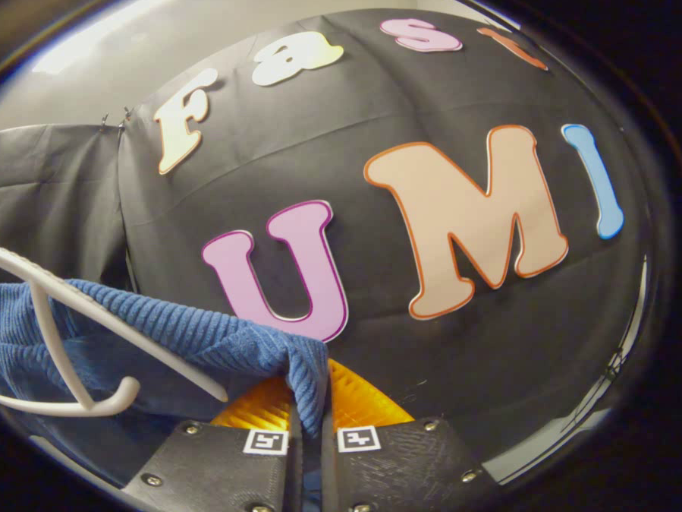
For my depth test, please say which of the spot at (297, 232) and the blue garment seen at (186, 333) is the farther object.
the spot at (297, 232)

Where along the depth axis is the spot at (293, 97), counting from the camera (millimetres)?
about 402 mm

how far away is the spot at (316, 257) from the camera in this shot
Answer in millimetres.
about 400 mm

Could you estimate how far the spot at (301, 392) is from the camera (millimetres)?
about 89 mm

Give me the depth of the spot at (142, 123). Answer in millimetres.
about 508 mm

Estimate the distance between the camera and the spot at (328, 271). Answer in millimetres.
about 399 mm

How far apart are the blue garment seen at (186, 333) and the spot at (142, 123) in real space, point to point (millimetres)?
about 943 mm

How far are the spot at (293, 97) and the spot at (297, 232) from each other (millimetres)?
about 336 mm

